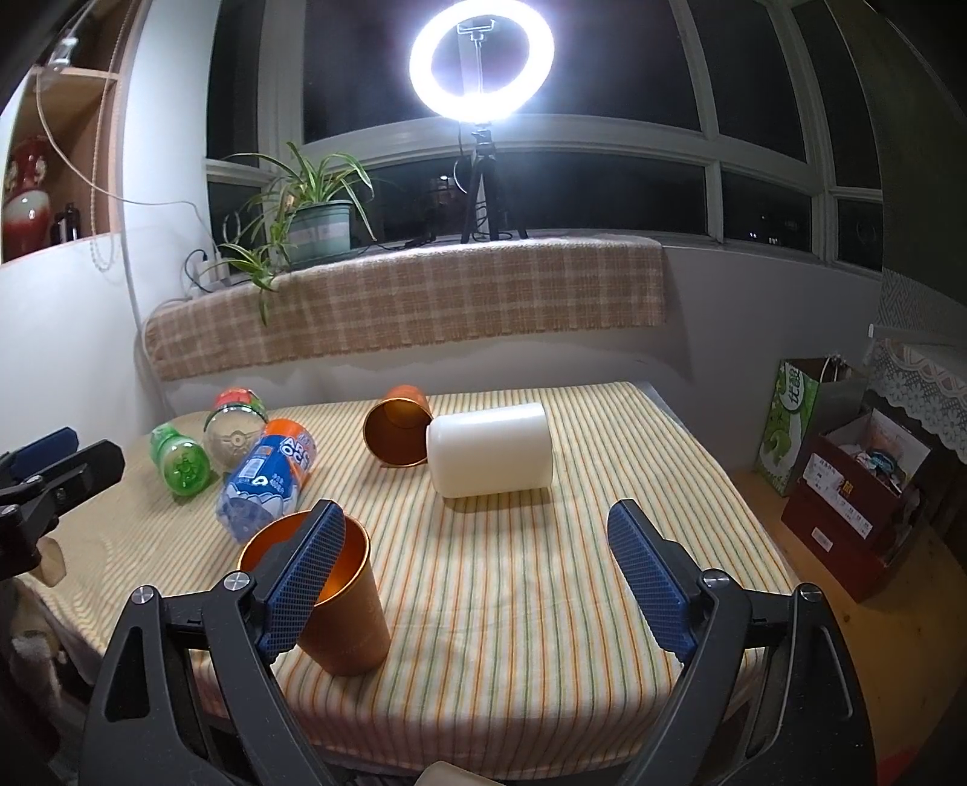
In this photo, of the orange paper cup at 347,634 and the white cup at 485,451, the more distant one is the white cup.
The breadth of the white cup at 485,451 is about 6.6 cm.
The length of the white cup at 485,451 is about 9.5 cm.
